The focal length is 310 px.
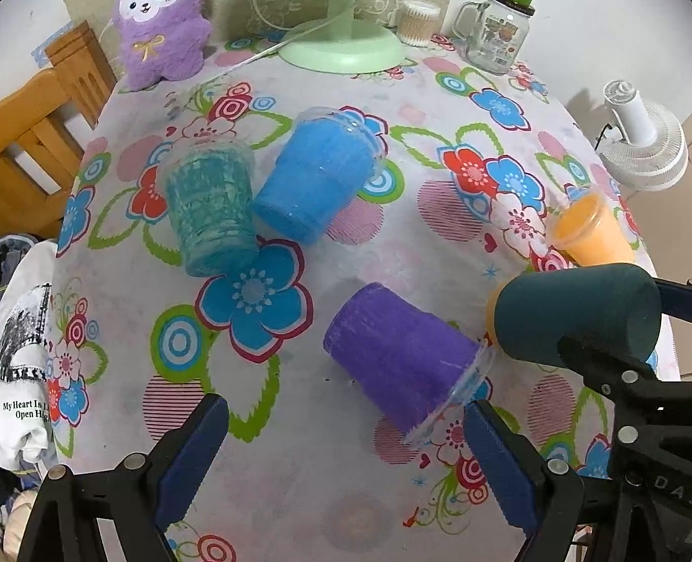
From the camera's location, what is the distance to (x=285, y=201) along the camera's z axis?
18.5cm

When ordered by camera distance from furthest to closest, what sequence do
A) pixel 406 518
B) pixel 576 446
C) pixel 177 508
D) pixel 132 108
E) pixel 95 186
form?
pixel 132 108 > pixel 95 186 > pixel 576 446 > pixel 406 518 > pixel 177 508

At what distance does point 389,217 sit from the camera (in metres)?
0.246

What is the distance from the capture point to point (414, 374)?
14.3 cm

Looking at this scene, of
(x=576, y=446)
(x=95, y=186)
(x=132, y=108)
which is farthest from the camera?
(x=132, y=108)

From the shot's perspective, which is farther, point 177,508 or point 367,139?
point 367,139

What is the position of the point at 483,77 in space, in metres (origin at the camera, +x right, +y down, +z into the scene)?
(0.203, -0.310, 0.358)

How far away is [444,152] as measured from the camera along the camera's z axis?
280mm

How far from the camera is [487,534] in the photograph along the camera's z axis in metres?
0.159

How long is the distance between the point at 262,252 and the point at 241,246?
4.2 cm

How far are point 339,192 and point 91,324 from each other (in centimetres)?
22.8

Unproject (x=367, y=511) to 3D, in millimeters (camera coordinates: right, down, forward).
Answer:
(15, 153, 166)

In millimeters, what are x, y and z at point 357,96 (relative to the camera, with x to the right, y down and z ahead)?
(13, -207, 304)

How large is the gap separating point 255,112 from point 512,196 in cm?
27.6

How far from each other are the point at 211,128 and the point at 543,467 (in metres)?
0.358

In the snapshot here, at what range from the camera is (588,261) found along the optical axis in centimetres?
21.9

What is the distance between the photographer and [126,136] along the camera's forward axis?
10.73 inches

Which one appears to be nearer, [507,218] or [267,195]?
[267,195]

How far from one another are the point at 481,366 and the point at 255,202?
0.539 feet

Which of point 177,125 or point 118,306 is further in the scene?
point 177,125

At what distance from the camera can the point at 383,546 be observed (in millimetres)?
155

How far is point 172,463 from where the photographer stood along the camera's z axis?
63 millimetres

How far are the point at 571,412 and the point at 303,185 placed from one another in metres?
0.279
